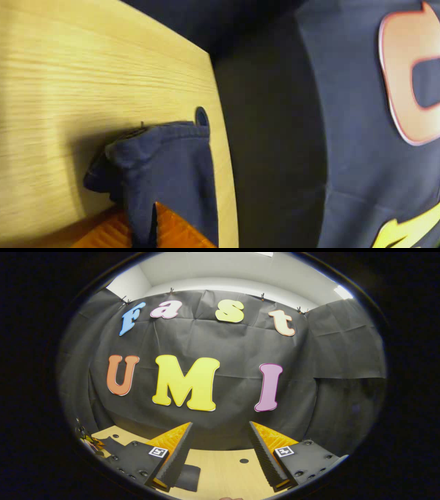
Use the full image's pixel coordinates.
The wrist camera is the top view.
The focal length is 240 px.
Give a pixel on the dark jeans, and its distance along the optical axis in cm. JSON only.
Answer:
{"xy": [163, 173], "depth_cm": 17.2}

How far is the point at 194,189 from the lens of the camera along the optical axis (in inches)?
8.71

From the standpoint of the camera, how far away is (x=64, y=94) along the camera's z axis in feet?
0.340

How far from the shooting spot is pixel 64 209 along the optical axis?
3.57 inches

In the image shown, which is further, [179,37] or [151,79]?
[179,37]

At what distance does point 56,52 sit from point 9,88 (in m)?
0.041

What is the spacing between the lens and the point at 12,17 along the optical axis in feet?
0.228

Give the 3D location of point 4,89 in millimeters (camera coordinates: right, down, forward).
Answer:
(-91, -17, 67)

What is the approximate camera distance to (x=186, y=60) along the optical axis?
31.3 cm

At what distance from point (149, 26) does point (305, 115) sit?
0.286 metres

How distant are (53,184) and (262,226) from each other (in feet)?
1.446

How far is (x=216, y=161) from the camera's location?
35.9 cm

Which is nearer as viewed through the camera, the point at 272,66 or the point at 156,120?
the point at 156,120

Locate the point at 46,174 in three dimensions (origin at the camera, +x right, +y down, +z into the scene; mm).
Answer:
(-79, 29, 84)

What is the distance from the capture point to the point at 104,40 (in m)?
0.144

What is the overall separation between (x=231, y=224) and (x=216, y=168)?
0.498ft

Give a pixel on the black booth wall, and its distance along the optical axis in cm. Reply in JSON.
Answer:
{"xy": [341, 89], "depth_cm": 35.4}

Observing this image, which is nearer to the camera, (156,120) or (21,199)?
(21,199)

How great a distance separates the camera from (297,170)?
1.285ft
